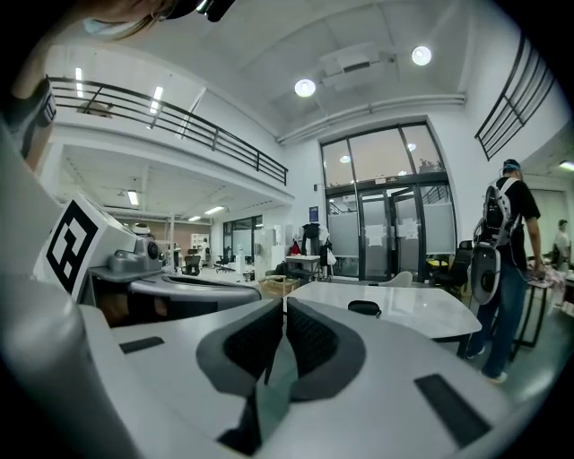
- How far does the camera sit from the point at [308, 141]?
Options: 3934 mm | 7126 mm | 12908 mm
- 3934 mm
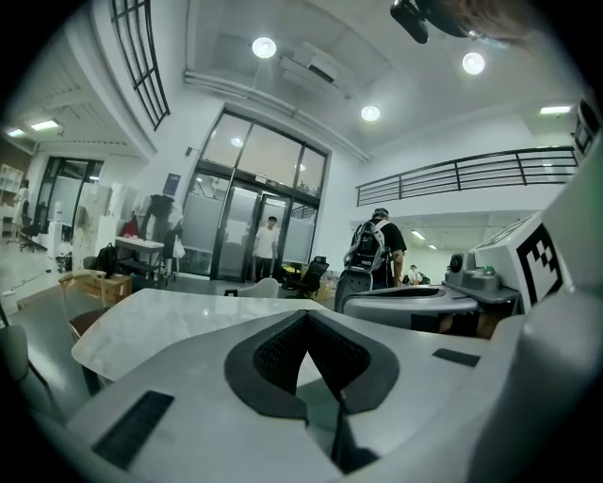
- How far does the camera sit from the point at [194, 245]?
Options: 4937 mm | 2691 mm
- 2691 mm
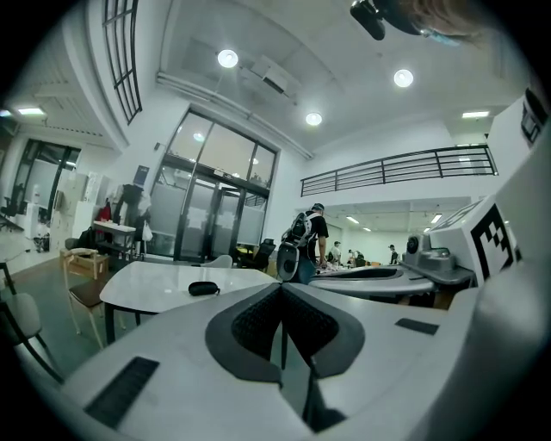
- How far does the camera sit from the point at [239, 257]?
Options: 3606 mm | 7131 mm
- 3606 mm
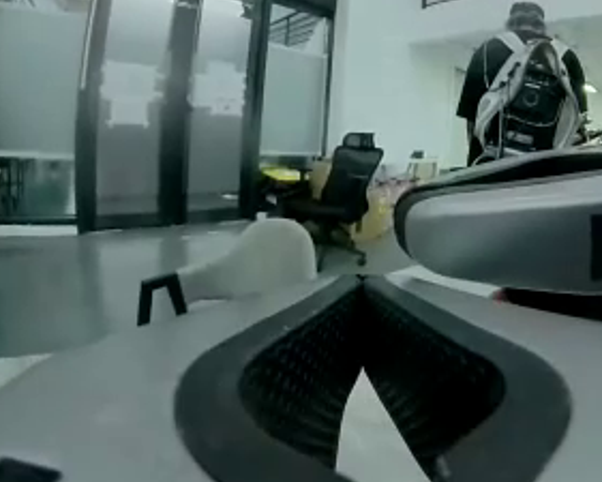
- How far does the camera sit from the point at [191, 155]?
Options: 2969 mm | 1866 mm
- 2969 mm
